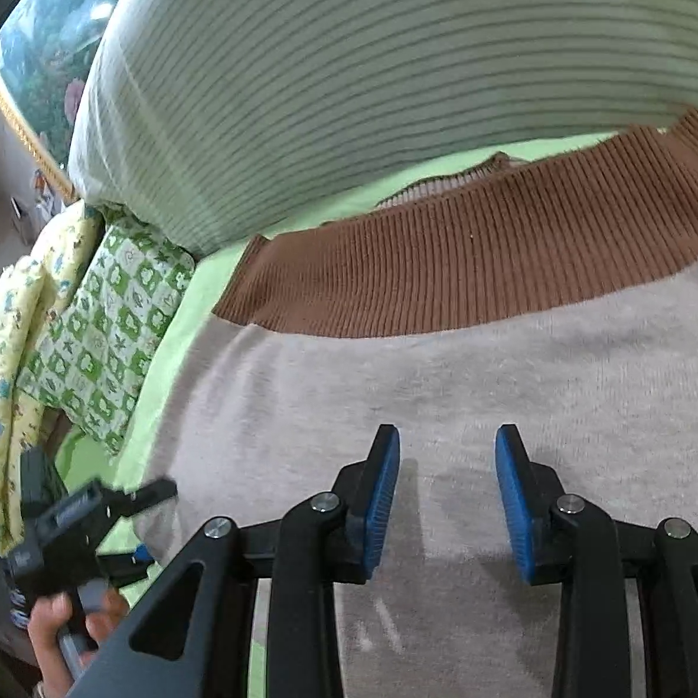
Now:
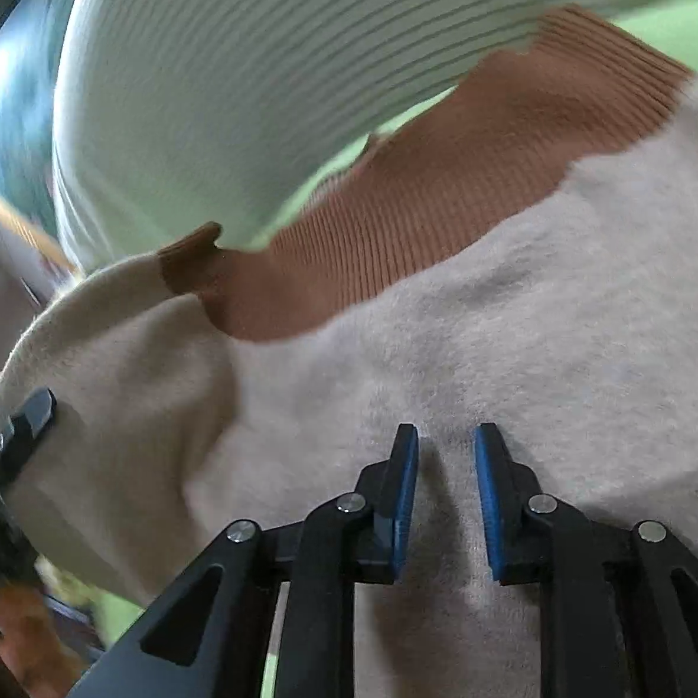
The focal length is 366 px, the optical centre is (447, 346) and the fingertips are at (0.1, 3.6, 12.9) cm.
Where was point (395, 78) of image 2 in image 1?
[522, 105]
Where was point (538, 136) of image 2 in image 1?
[666, 217]
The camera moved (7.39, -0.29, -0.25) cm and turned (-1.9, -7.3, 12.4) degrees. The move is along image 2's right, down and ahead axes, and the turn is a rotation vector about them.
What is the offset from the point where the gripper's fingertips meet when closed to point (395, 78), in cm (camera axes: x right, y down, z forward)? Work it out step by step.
Match in image 1: (522, 105)
Lens distortion: too large to triangulate
Depth ≈ 18.7 cm
Right of the camera ≈ -3.4 cm
Down from the camera ≈ -17.3 cm
From the fingertips = (right, down, depth) - fingertips = (-3.4, -17.3, 18.7) - (0.1, 3.6, 12.9) = (-3.5, -20.9, 5.8) cm
Would closing now pinch that exact spot? no
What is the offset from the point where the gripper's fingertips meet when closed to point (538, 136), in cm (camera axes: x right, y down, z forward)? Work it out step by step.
Match in image 1: (666, 217)
Lens distortion: too large to triangulate
Depth ≈ 14.4 cm
Right of the camera ≈ 4.2 cm
Down from the camera ≈ -9.6 cm
From the fingertips = (right, down, depth) - fingertips = (4.2, -9.6, 14.4) - (0.1, 3.6, 12.9) = (4.1, -13.2, 1.5) cm
Would closing now pinch that exact spot? no
